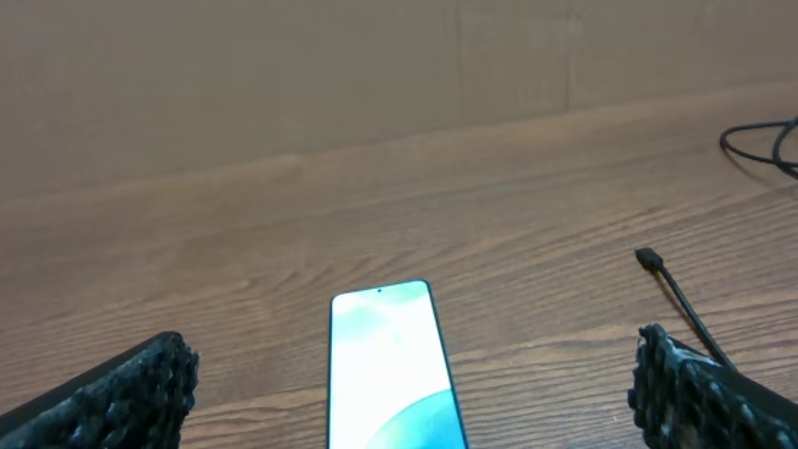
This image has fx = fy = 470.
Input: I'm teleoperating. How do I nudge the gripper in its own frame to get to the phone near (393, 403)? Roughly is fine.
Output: 1 centimeter left, 16 centimeters down, 12 centimeters forward
